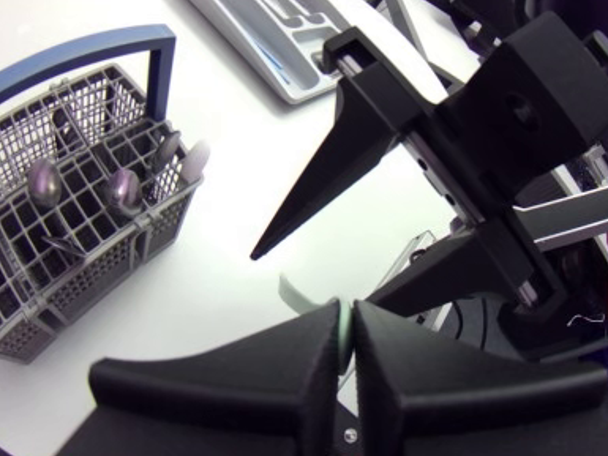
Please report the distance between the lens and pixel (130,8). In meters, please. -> It's about 0.451 m away.
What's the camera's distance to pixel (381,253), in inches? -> 18.7 in or so.
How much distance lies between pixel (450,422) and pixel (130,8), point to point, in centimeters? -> I'd say 63.7 cm.
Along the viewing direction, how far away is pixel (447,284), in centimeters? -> About 12.6 cm from the camera.
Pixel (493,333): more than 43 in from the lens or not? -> yes
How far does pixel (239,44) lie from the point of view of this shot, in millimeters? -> Looks like 491 mm.
